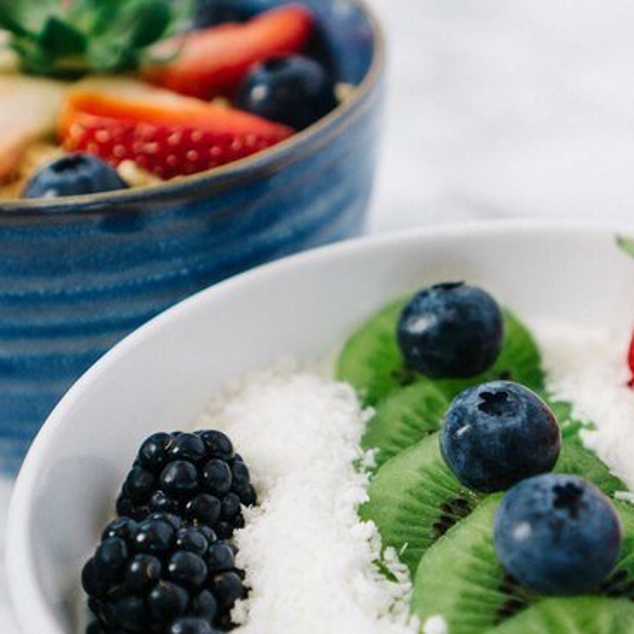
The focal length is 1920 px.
By my estimate, the blueberry @ [557, 534] is 0.25 meters from the camera.
Depth comparison of the blackberry @ [158, 579] and the red strawberry @ [159, 128]: the farther is the red strawberry.
The depth at the kiwi slice @ [500, 598] is 0.26 meters.
